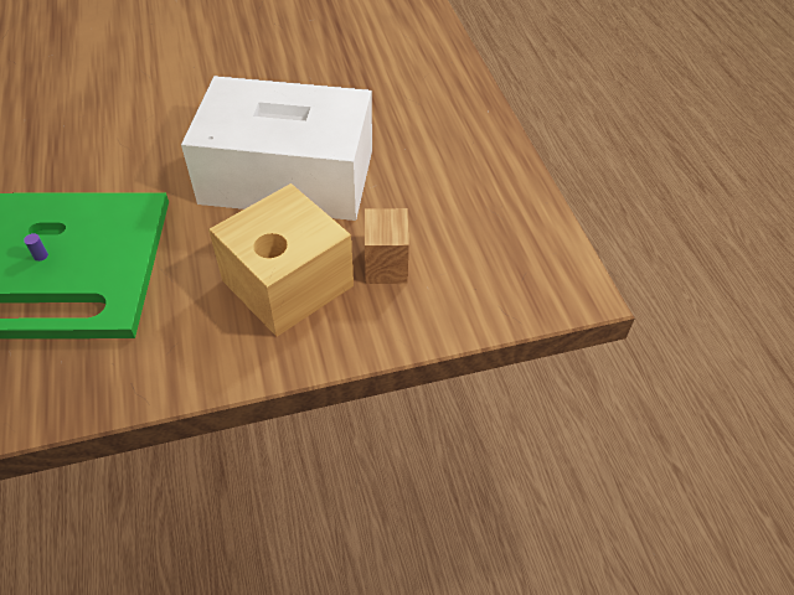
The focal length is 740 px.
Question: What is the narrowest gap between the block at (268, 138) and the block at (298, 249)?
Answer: ~23 mm.

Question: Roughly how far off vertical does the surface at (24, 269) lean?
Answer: ~90 degrees.

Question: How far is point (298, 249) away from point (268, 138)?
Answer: ~115 mm.

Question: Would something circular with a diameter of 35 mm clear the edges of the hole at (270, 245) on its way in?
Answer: No.

